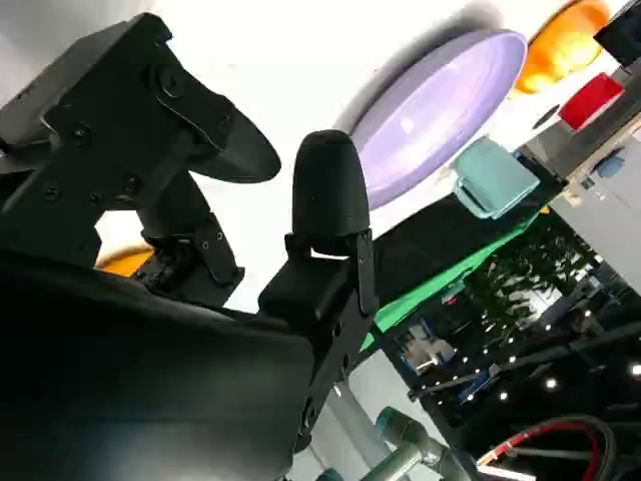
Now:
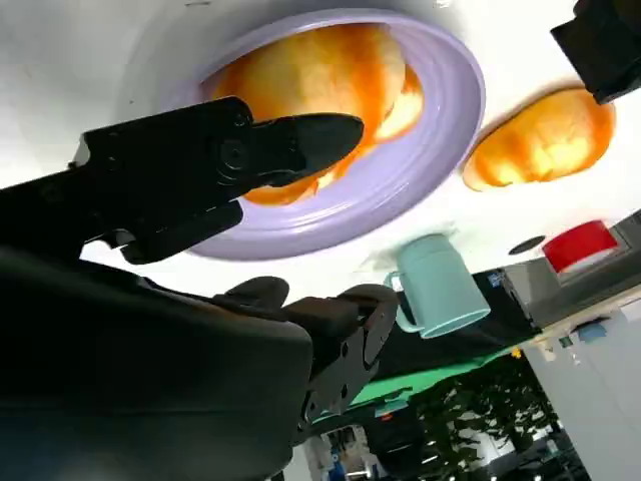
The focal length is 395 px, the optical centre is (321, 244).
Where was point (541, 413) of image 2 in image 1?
[578, 255]
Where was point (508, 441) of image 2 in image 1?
[554, 289]
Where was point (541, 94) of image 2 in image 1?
[552, 17]
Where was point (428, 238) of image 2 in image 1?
[476, 144]
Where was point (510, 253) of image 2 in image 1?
[533, 128]
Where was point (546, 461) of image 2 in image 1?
[592, 296]
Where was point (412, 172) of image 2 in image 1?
[473, 107]
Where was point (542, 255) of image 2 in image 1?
[558, 119]
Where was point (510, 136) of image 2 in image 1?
[537, 54]
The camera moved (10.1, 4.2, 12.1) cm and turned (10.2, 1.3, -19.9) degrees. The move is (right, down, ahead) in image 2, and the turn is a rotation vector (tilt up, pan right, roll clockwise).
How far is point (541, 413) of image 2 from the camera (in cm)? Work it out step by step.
In image 1: (578, 255)
Lens distortion: small
Without the rotation = (578, 255) rotated by (-10.2, -1.3, 19.9) degrees = (544, 413)
Parallax in x = 544 − 541 = 3 px, too small to triangulate
Depth by eye ≈ 399.4 cm
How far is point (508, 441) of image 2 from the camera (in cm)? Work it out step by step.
In image 1: (554, 289)
Lens distortion: small
Without the rotation = (554, 289) rotated by (-10.2, -1.3, 19.9) degrees = (512, 440)
Parallax in x = 512 − 508 = 4 px, too small to triangulate
Depth by eye ≈ 404.2 cm
